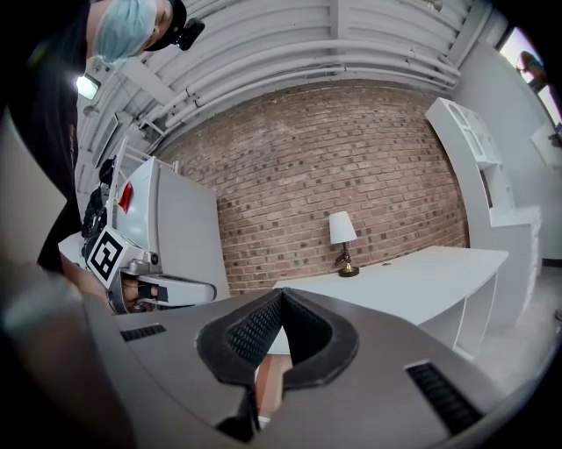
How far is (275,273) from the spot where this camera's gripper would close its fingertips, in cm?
88.6

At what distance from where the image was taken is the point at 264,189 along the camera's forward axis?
3.286 feet

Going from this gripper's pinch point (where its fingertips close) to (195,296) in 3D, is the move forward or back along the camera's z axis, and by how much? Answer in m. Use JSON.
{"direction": "forward", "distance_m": 0.045}

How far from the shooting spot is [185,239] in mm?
634

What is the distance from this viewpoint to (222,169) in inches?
43.43

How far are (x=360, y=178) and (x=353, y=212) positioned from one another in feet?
0.877

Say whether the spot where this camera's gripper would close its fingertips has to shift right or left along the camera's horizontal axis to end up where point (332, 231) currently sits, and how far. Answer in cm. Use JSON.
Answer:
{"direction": "right", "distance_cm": 30.7}

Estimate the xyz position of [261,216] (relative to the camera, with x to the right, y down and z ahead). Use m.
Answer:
(-0.163, -0.035, 0.987)

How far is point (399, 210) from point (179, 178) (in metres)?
1.479

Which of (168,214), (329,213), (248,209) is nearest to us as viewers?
(168,214)

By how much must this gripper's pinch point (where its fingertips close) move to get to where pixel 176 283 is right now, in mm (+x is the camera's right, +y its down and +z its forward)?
(-136, 32, 34)

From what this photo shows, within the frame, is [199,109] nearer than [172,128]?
Yes

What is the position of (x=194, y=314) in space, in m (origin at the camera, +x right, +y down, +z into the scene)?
(-0.048, 0.051, 0.055)

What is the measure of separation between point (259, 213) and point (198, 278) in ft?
1.975

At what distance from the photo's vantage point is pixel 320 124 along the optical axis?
969 millimetres

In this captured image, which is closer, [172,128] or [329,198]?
[329,198]

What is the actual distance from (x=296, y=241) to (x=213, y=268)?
1.965ft

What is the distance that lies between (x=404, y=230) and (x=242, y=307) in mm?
1153

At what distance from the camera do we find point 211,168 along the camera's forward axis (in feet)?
3.721

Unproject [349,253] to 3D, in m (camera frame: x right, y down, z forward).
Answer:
(0.460, 0.221, 0.841)

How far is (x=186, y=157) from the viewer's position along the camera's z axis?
1.240 meters

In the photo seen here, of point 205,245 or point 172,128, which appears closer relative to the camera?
point 205,245

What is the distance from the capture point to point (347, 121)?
0.927 metres

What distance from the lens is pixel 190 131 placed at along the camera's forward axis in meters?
1.300

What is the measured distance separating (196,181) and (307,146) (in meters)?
1.098

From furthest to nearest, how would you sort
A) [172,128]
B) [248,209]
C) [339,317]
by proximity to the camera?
[172,128] > [248,209] > [339,317]

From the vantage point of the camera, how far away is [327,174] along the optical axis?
92.0cm
